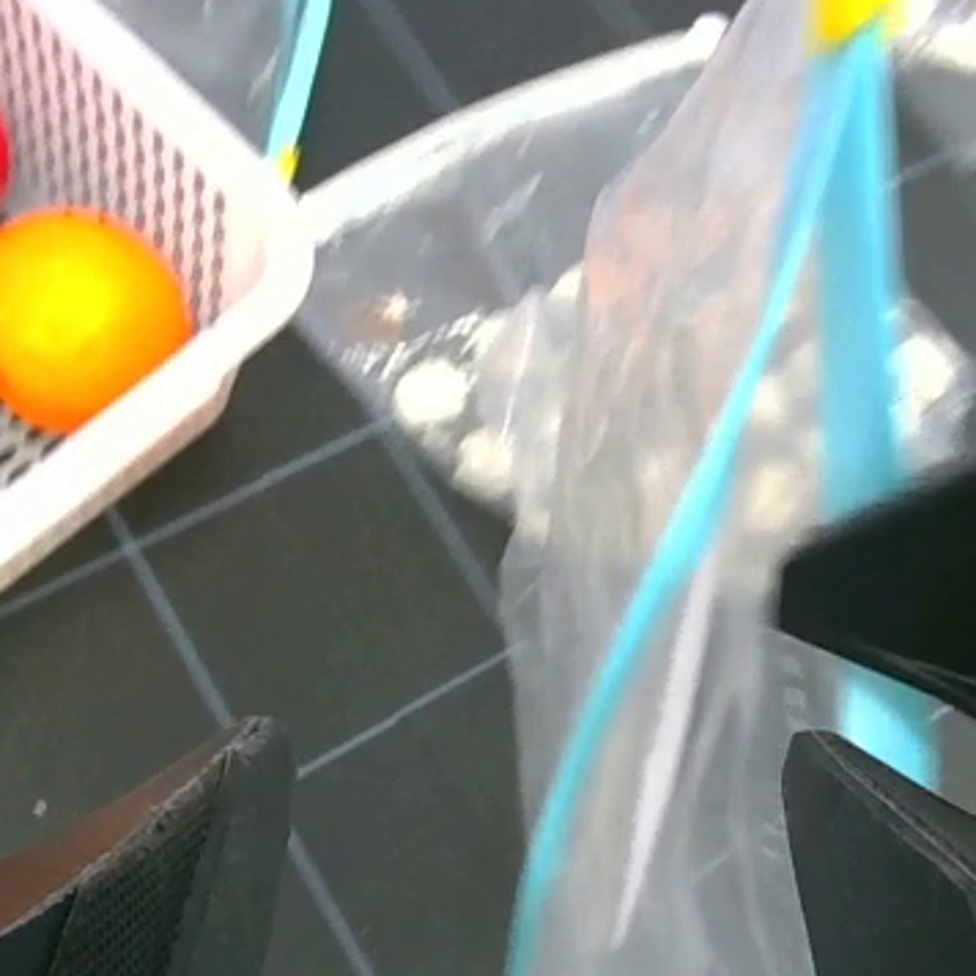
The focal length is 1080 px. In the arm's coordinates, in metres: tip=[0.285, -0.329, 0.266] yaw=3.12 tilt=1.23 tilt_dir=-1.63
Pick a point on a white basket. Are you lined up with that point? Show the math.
White basket: pixel (206, 182)
Going straight down, the gripper lands at: (458, 915)
Gap right in the image ≈ -0.094 m
Gap up in the image ≈ 0.223 m
Image right, in the arm's axes = (cos(yaw), sin(yaw)) = (cos(3.12), sin(3.12)) = (-1.000, 0.022)
Image up, in the arm's axes = (-sin(yaw), cos(yaw)) = (-0.022, -1.000)
Move = gap right × image right + gap up × image up = -0.094 × (-1.000, 0.022) + 0.223 × (-0.022, -1.000) = (0.089, -0.225) m
Target = tip + move = (0.285, -0.329) + (0.089, -0.225) = (0.374, -0.554) m
Distance to move = √(0.089² + (-0.225)²) = 0.242 m
Lined up (within 0.02 m)? 0.242 ≥ 0.02, so no
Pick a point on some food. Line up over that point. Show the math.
Food: pixel (69, 319)
Going straight down, the gripper lands at: (458, 915)
Gap right in the image ≈ -0.136 m
Gap up in the image ≈ 0.180 m
Image right, in the arm's axes = (cos(yaw), sin(yaw)) = (cos(3.12), sin(3.12)) = (-1.000, 0.022)
Image up, in the arm's axes = (-sin(yaw), cos(yaw)) = (-0.022, -1.000)
Move = gap right × image right + gap up × image up = -0.136 × (-1.000, 0.022) + 0.180 × (-0.022, -1.000) = (0.132, -0.183) m
Target = tip + move = (0.285, -0.329) + (0.132, -0.183) = (0.417, -0.512) m
Distance to move = √(0.132² + (-0.183)²) = 0.226 m
Already lined up (within 0.02 m)? 0.226 ≥ 0.02, so no
